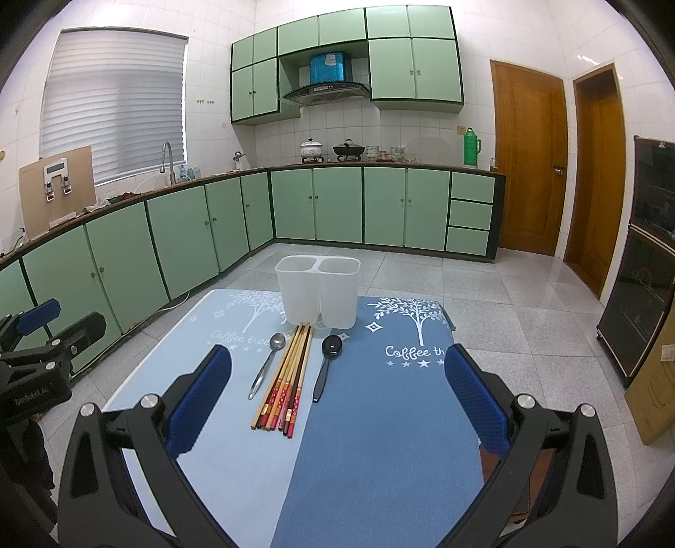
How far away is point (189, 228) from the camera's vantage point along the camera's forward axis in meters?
1.516

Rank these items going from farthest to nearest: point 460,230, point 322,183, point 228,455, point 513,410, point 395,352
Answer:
point 322,183, point 460,230, point 395,352, point 228,455, point 513,410

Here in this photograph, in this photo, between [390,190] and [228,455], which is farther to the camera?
[390,190]

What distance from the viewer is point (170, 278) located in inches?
56.44

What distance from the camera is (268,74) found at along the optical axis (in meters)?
1.919

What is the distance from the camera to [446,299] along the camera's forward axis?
1.504 metres

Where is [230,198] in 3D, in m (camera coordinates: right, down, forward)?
(-0.860, -0.614, 1.859)

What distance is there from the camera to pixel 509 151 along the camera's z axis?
1894mm

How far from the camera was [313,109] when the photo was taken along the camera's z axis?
93.57 inches

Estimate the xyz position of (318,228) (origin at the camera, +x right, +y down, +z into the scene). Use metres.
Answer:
(-0.191, -0.442, 2.394)

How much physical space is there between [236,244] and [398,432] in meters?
2.011

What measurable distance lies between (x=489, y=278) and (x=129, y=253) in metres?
2.418

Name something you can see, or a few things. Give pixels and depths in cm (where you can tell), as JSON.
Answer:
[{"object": "metal spoon", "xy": [266, 363], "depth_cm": 39.9}, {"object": "white two-compartment holder", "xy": [317, 291], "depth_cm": 45.9}, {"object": "dark cabinet", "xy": [646, 270]}, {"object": "black spoon", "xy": [326, 365], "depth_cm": 39.9}, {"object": "cardboard box", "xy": [654, 388]}, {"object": "darker blue mat", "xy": [380, 443], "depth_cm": 27.0}]

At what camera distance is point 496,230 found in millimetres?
1824

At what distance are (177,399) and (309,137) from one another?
9.617 feet

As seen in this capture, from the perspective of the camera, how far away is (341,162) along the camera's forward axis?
2058 mm

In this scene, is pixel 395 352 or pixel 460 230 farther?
pixel 460 230

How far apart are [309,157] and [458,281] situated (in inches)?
69.10
